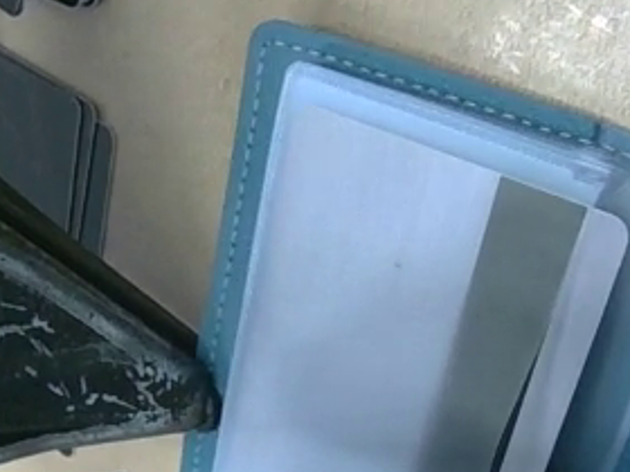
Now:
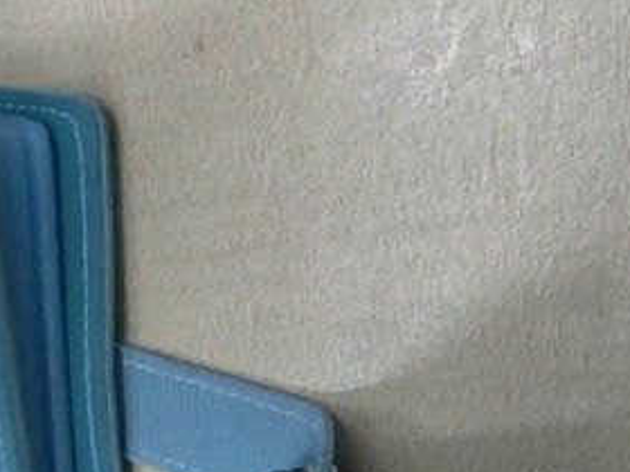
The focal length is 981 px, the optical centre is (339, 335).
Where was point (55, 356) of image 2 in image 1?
out of view
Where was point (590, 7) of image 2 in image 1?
out of view
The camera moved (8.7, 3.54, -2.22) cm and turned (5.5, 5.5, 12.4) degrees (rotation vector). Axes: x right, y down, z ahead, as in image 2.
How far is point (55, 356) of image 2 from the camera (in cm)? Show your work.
Same point in image 1: out of view, so can't triangulate
Depth ≈ 16.1 cm
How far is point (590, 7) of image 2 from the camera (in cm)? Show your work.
Same point in image 1: out of view, so can't triangulate
Depth ≈ 11.5 cm
